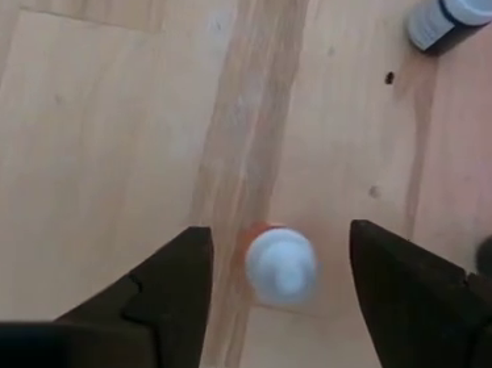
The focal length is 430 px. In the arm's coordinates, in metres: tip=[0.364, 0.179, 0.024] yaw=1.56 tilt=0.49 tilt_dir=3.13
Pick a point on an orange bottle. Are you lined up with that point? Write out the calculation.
Orange bottle: at (279, 268)
Spot straight below the gripper: (282, 234)
Gap right in the image ~ -0.002 m
Gap up in the image ~ -0.007 m
Image right, in the arm's axes = (cos(yaw), sin(yaw)) = (cos(1.56), sin(1.56)) = (0.011, 1.000)
Image up, in the arm's axes = (-sin(yaw), cos(yaw)) = (-1.000, 0.011)
Move = gap right * image right + gap up * image up = -0.002 * (0.011, 1.000) + (-0.007) * (-1.000, 0.011) = (0.007, -0.002) m
Goal = tip + move = (0.364, 0.179) + (0.007, -0.002) = (0.371, 0.177) m
Distance to move = sqrt(0.007**2 + (-0.002)**2) = 0.007 m
Lined up (within 0.02 m)? 0.007 < 0.02, so yes
